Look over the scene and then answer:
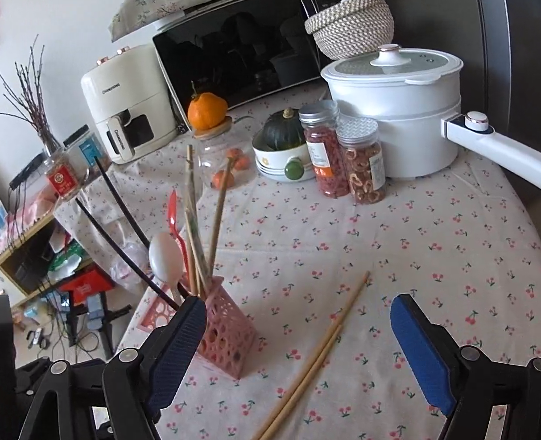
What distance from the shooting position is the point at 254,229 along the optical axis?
17.29 inches

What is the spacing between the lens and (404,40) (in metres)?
0.573

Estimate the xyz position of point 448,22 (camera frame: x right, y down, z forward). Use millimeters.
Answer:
(373, -445, 391)

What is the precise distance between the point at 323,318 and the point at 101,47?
3.275 feet

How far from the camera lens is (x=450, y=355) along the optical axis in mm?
65

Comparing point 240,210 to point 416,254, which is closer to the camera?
point 416,254

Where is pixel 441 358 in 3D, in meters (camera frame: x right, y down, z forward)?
(0.052, 0.043, 0.065)

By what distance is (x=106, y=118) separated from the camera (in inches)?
23.35

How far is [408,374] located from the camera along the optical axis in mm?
205

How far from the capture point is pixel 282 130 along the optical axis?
46.7 centimetres

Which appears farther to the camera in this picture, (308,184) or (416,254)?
(308,184)

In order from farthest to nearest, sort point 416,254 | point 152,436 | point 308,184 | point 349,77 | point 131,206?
1. point 131,206
2. point 308,184
3. point 349,77
4. point 416,254
5. point 152,436

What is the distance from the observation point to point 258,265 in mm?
381

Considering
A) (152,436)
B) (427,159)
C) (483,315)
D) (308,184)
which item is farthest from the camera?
(308,184)

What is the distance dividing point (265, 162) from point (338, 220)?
0.576 ft

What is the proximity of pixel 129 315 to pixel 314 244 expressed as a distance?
77.0cm

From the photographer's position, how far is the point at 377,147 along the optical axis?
13.33 inches

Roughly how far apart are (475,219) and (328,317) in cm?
24.1

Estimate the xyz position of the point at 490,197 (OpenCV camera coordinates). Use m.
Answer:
(0.324, -0.037, 0.312)

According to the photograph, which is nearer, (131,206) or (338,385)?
(338,385)

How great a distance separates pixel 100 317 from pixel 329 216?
771 millimetres

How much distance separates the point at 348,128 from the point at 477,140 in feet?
0.583

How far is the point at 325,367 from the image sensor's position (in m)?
0.243
